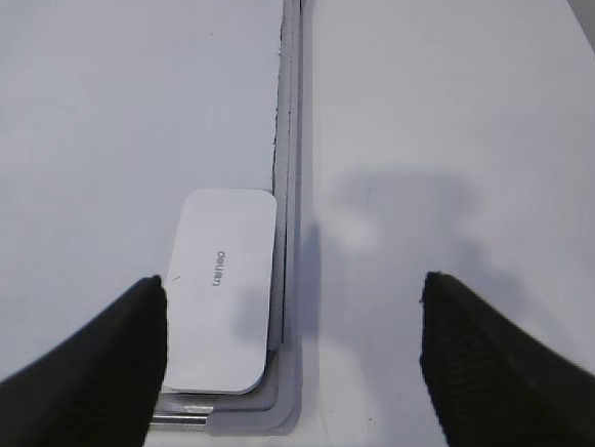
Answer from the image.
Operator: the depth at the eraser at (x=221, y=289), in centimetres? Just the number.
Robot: 27.1
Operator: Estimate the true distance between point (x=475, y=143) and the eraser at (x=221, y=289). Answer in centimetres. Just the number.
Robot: 24.3
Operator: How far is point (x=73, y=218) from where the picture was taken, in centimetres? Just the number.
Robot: 34.6
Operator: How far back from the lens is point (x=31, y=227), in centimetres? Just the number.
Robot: 34.2
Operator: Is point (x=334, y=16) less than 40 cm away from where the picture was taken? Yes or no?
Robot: No.
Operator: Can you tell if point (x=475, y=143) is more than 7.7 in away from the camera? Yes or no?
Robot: Yes.
